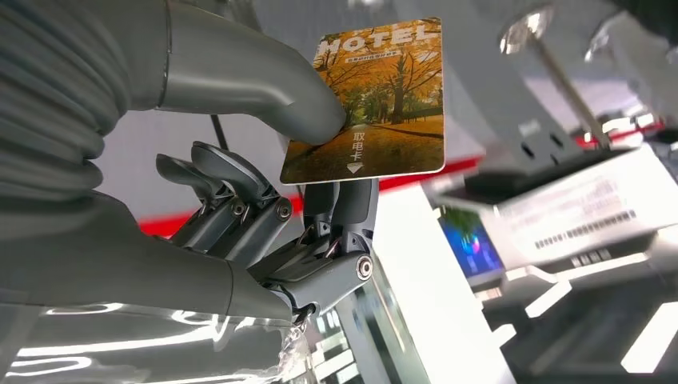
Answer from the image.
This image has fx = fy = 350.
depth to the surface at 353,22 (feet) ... 5
